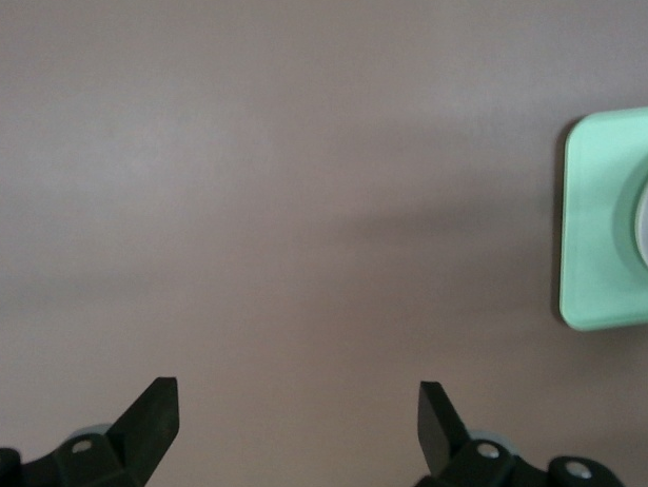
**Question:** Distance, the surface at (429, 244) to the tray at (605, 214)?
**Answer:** Approximately 0.216 m

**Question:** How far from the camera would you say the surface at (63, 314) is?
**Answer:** Approximately 0.498 m

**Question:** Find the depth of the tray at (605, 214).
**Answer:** Approximately 0.491 m

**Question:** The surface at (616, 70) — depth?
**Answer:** Approximately 0.460 m

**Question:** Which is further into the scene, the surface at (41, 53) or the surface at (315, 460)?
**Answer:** The surface at (315, 460)

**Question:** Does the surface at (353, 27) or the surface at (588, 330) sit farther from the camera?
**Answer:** The surface at (588, 330)

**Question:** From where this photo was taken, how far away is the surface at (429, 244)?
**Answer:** Approximately 0.496 m

